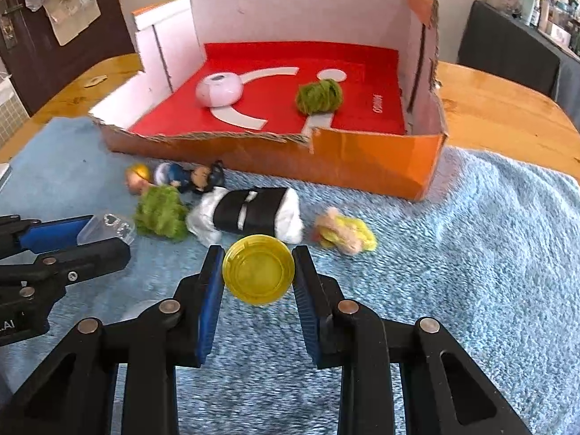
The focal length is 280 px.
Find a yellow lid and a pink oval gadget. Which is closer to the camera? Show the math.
Yellow lid: pixel (259, 266), depth ≈ 11.4 cm
Pink oval gadget: pixel (219, 90), depth ≈ 24.9 cm
Comparison: 11.4 < 24.9
Closer: yellow lid
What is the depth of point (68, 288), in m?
0.149
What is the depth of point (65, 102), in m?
0.410
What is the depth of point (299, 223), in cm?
14.4
